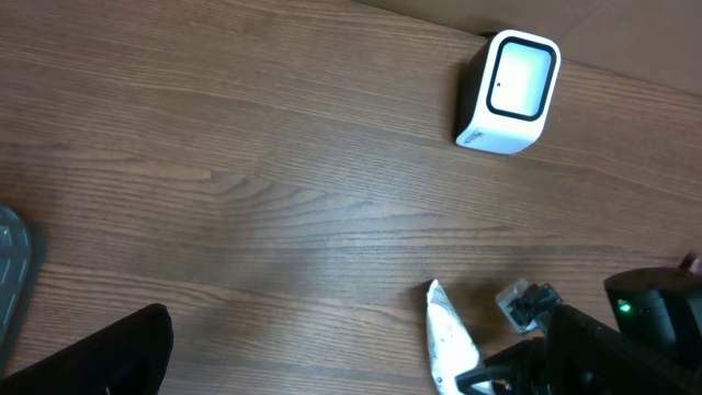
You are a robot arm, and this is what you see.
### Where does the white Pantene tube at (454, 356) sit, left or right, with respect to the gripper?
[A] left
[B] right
[B]

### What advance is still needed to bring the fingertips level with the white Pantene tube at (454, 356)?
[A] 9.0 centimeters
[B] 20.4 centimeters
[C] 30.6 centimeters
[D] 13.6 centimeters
[B]

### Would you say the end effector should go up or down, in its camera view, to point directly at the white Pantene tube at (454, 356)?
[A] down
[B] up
[A]

